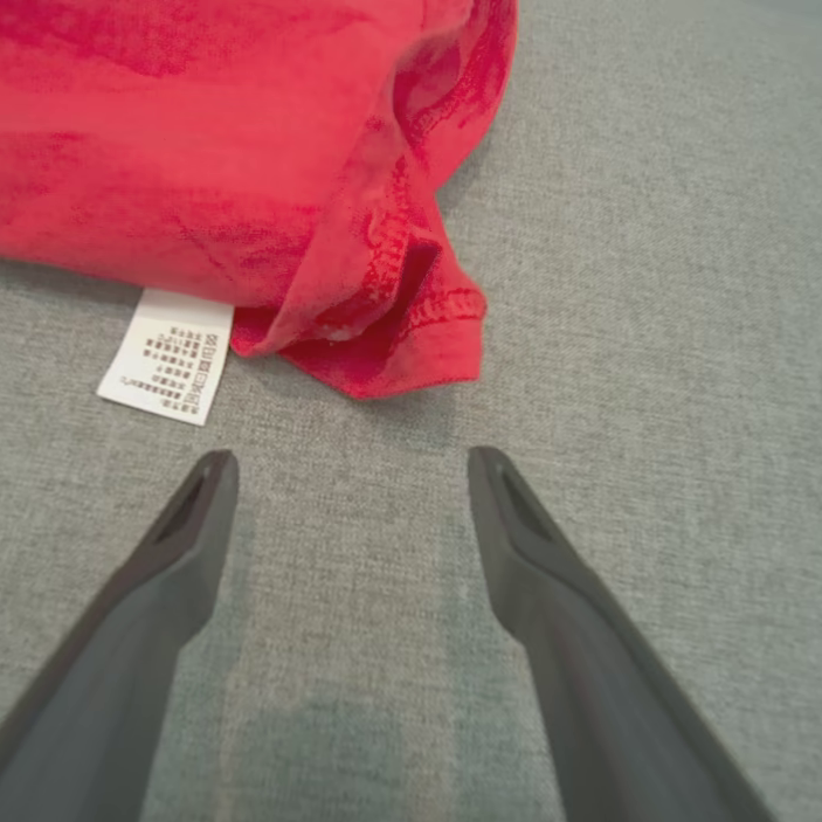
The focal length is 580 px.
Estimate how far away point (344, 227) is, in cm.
10.6
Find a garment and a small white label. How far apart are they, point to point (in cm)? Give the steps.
Garment: pixel (202, 147), depth: about 12.7 cm
Small white label: pixel (160, 378), depth: about 13.8 cm
Gap in the image plane: about 5.2 cm
Depth gap = 13.8 - 12.7 = 1.1 cm
Straight-line distance = sqrt(gap in the image plane^2 + depth gap^2) = sqrt(5.2^2 + 1.1^2) = 5.3 cm
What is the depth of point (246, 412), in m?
0.138
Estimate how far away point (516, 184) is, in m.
0.175
